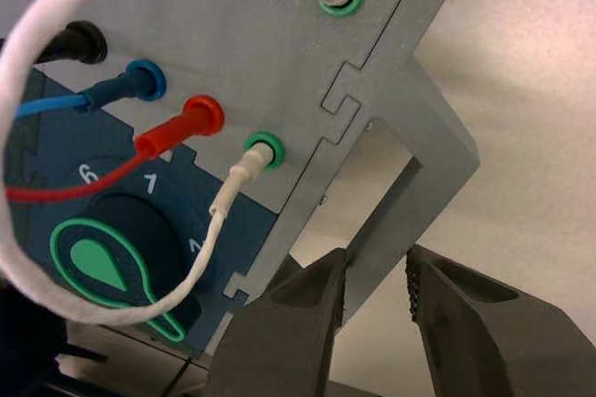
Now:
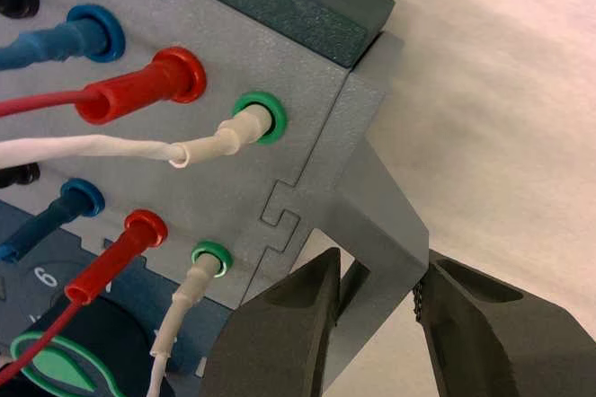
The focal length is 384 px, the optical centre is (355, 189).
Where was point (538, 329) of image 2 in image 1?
on the gripper
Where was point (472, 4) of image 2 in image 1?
out of view
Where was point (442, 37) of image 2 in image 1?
out of view
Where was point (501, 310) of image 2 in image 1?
on the gripper
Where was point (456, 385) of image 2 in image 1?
on the gripper
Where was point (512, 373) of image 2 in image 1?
on the gripper
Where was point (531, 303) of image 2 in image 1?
on the gripper
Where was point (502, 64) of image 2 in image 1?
out of view
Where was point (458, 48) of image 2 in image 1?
out of view
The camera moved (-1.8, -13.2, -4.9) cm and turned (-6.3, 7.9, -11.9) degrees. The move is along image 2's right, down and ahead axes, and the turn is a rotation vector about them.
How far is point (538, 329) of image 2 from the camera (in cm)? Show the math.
In image 1: it moves with the camera, so can't triangulate
Estimated depth ≈ 7.6 cm
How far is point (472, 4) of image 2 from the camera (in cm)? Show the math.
In image 1: out of view, so can't triangulate
Estimated depth ≈ 16.1 cm
